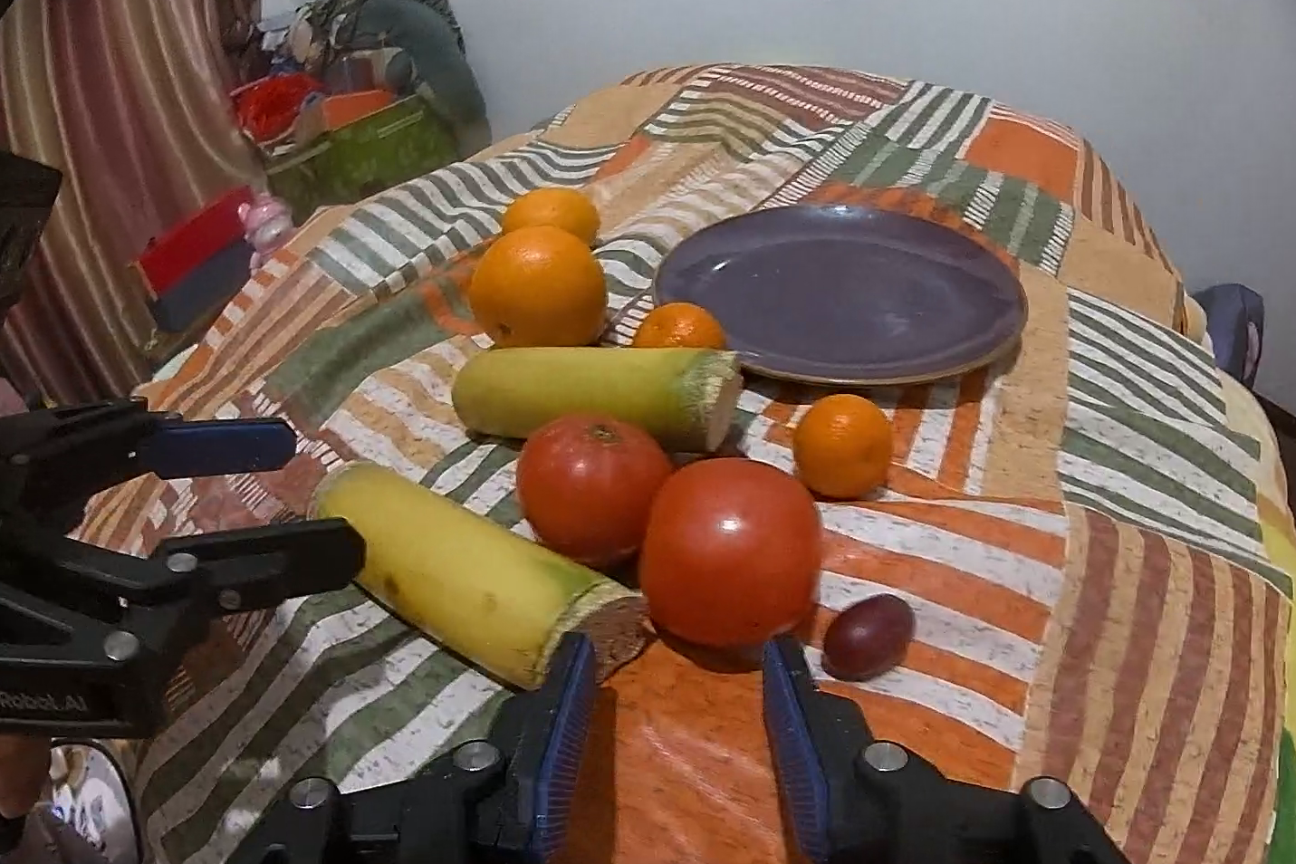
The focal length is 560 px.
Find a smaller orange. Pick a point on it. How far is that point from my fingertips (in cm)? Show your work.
Where the fingertips would meet: pixel (678, 671), depth ≈ 12.9 cm
Smaller orange: pixel (843, 436), depth ≈ 16.9 cm
Ahead = object depth - fingertip depth = 16.9 - 12.9 = 4.0 cm
Right of the fingertips ≈ 5.2 cm
Down from the fingertips ≈ -6.1 cm
Straight-line distance = √(ahead² + right² + down²) = √(4.0² + 5.2² + (-6.1)²) = 9.0 cm
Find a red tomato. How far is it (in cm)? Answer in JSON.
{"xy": [591, 474], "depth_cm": 14.9}
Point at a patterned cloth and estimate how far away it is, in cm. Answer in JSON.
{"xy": [1080, 523], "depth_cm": 15.1}
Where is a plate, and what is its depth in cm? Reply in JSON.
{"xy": [818, 293], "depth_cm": 26.2}
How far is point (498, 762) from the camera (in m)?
0.075
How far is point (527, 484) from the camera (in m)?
0.156
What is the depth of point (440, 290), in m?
0.297
